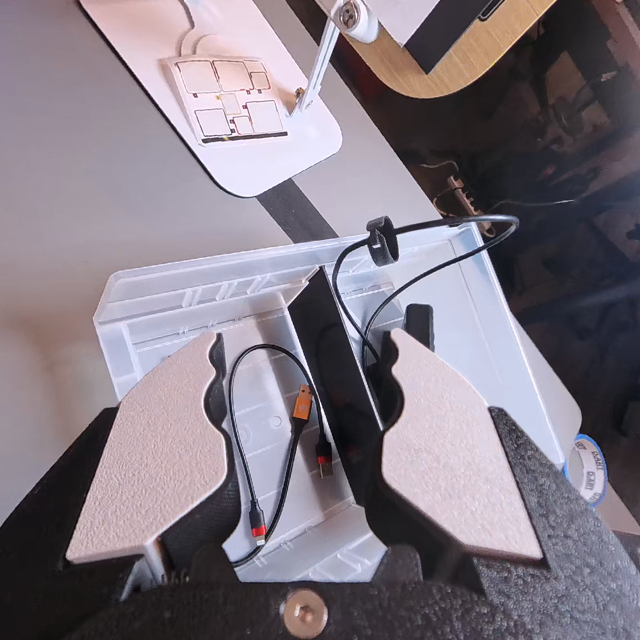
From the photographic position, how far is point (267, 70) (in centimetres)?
38.1

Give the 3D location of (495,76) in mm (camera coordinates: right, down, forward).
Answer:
(852, -1179, 1998)

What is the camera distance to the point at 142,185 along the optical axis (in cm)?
30.5

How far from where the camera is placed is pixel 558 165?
64.35 inches

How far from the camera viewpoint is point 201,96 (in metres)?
0.34

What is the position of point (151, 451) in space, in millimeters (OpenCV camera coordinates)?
(-37, 29, 74)

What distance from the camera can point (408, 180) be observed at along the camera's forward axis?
45.8cm

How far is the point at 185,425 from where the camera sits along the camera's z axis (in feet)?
0.27

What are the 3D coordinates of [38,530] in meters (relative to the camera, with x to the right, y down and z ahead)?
(-0.049, 0.037, 0.058)

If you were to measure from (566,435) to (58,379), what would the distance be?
0.55 meters

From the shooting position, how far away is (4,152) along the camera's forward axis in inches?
10.45

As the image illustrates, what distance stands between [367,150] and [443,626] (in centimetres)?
45.6

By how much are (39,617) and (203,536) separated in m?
0.03

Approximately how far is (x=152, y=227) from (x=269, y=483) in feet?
0.74

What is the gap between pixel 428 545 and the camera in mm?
62

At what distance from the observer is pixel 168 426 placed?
81 mm
